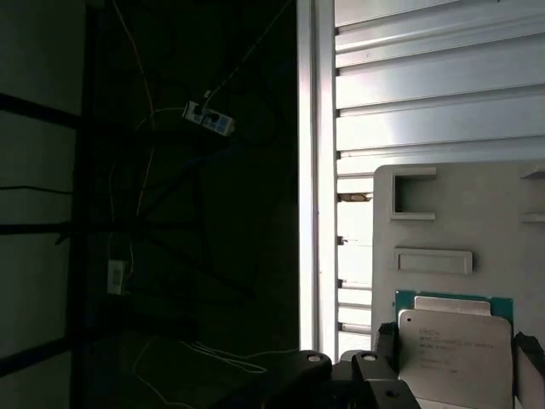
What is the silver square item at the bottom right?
CPU
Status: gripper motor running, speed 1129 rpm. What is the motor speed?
The motor speed is 1129 rpm.
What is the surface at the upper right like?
Ridged, light metallic slats
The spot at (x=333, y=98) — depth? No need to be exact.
31 cm
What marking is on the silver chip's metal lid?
Small printed text
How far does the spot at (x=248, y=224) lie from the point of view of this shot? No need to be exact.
124 cm
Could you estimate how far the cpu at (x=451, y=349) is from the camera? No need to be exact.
15 cm
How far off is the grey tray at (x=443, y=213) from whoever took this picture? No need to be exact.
26 cm
